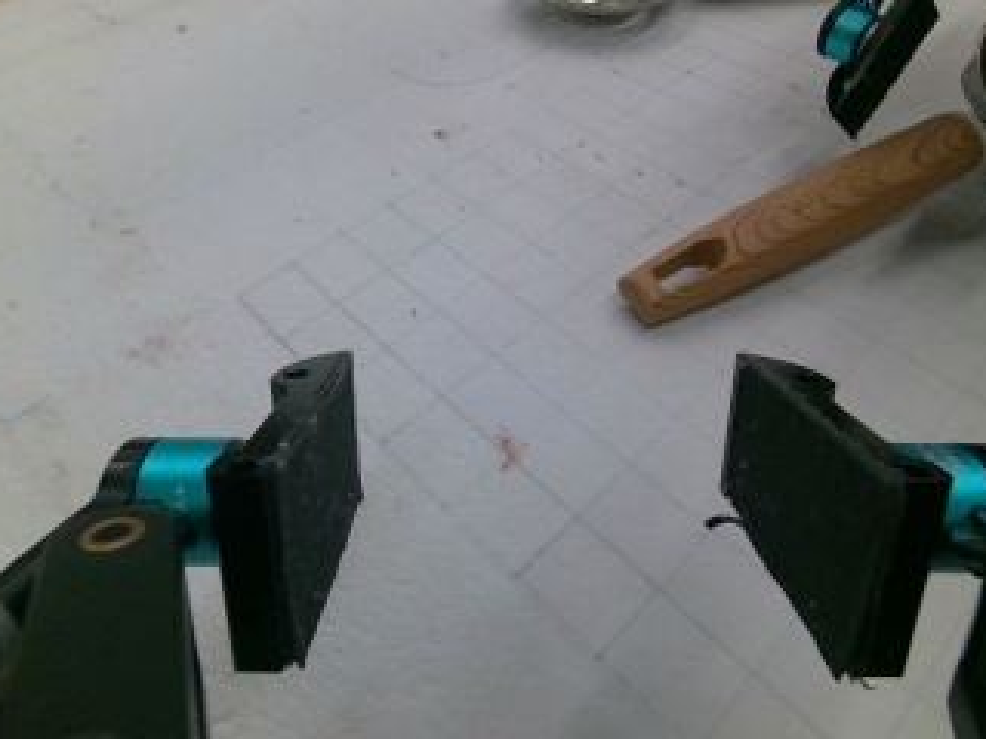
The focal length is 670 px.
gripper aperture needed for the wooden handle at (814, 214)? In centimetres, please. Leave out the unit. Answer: 2.3
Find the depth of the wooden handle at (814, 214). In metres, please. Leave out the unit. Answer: 0.189
